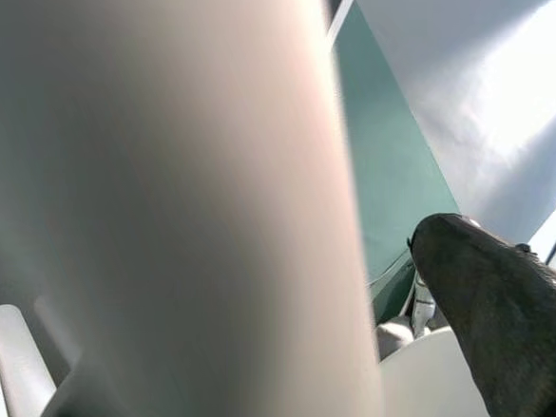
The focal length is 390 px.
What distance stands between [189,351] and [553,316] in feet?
0.204

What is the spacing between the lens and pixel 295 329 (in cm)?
8.0

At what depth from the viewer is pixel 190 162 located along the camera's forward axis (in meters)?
0.096

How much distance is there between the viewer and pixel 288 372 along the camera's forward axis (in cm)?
7.4

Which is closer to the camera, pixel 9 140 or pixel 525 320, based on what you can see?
pixel 525 320

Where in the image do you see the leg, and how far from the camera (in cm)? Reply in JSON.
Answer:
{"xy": [172, 204], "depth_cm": 9.1}

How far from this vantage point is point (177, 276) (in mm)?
83

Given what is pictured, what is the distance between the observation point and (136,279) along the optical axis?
86 millimetres

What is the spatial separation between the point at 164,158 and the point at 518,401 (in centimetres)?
8.5

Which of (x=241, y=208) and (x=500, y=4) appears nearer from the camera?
(x=241, y=208)

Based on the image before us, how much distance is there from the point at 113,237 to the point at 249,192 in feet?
0.111

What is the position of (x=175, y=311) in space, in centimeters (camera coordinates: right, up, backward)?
(-2.0, -2.1, -7.8)

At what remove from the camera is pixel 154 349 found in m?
0.074

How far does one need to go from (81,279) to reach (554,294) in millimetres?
99

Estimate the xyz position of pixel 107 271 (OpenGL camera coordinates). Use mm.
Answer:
(-39, -15, -91)

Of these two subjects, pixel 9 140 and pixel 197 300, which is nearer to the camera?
pixel 197 300

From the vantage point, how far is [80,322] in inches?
3.50

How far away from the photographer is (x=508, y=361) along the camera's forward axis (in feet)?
0.208
